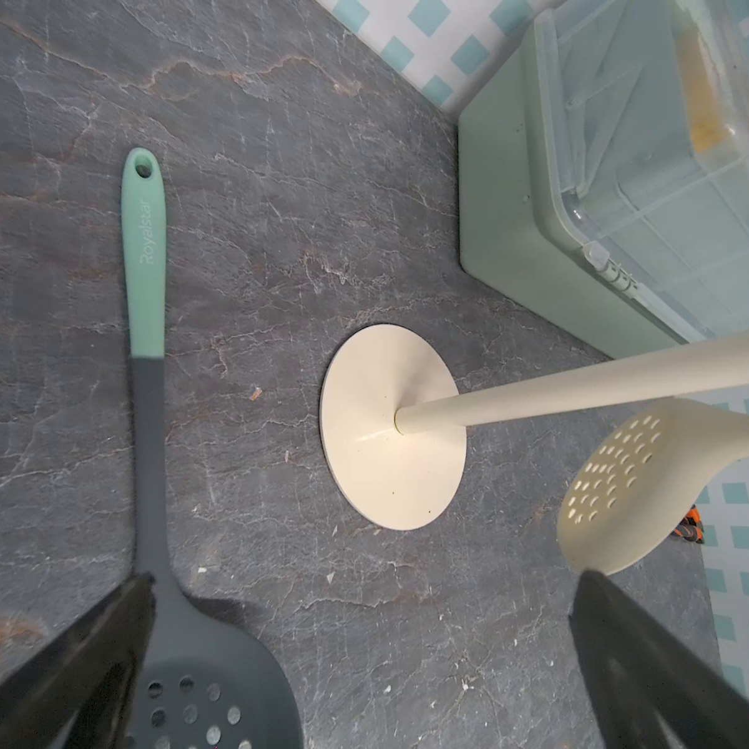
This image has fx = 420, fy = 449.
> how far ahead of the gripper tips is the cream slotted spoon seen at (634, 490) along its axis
Roughly 0.079 metres ahead of the tips.
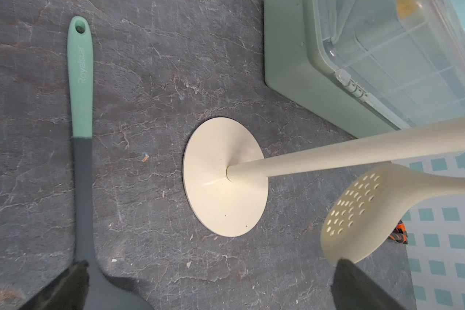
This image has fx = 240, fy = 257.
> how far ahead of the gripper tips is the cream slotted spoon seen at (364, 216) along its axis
Roughly 0.078 metres ahead of the tips.
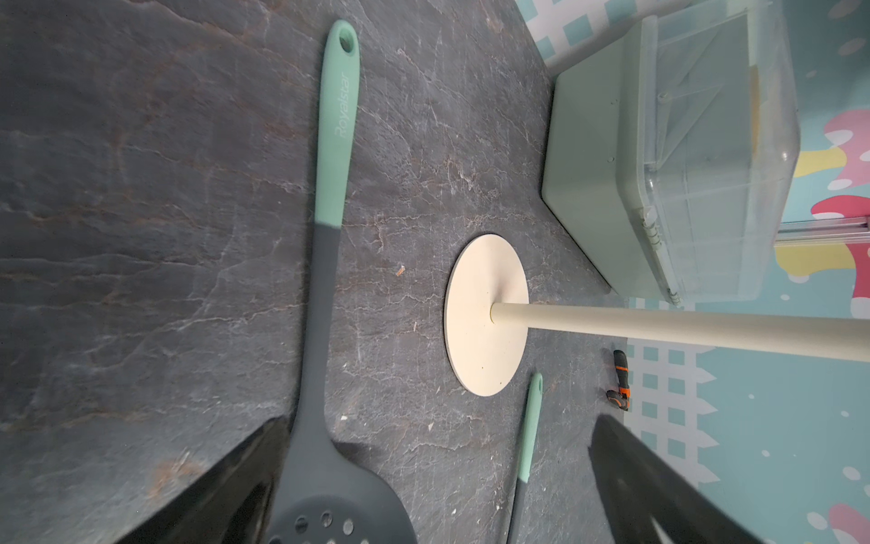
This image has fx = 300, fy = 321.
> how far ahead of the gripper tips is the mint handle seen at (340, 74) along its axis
Roughly 0.132 metres ahead of the tips.
